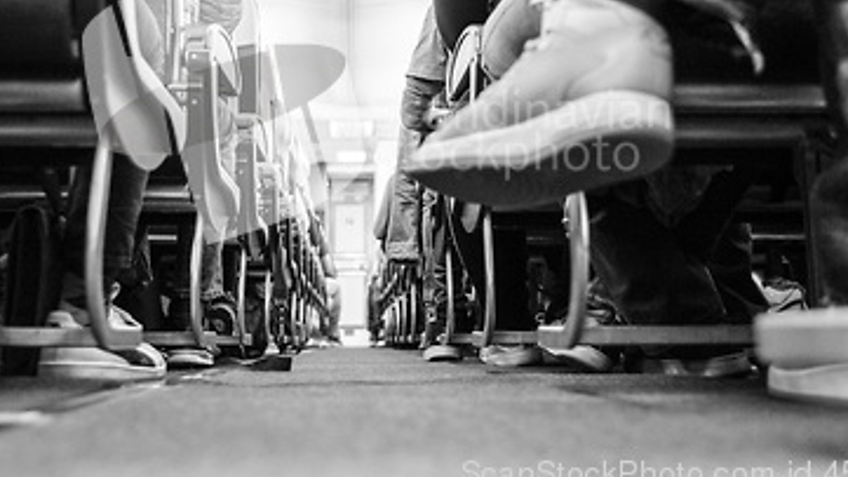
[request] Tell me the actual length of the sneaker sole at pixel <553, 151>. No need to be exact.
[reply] 0.3 m
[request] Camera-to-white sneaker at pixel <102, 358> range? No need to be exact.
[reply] 2.3 m
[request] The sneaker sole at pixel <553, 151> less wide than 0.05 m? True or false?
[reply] False
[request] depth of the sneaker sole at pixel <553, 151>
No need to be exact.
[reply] 1.6 m
